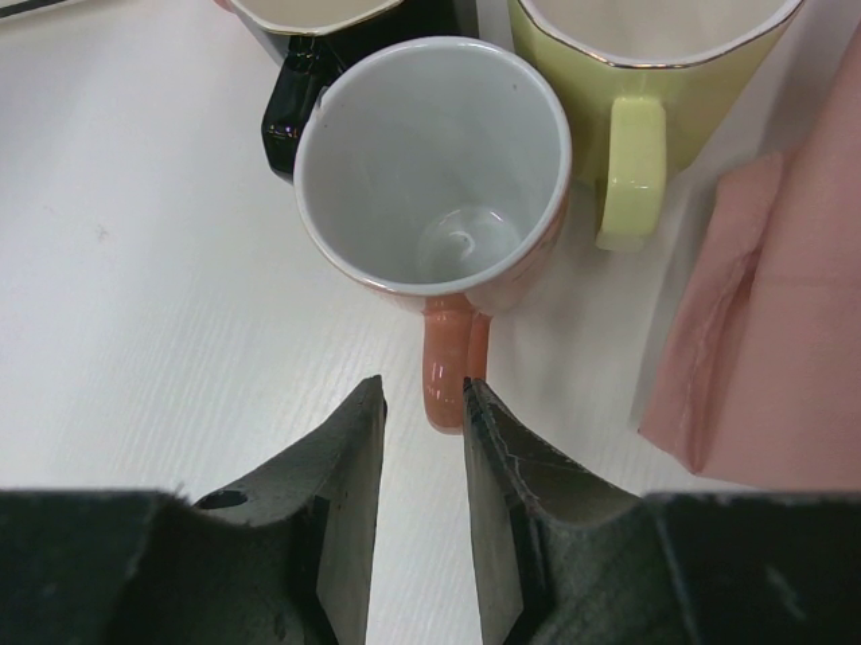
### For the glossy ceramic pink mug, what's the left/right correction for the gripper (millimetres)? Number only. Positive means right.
5

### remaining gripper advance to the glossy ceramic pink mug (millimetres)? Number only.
108

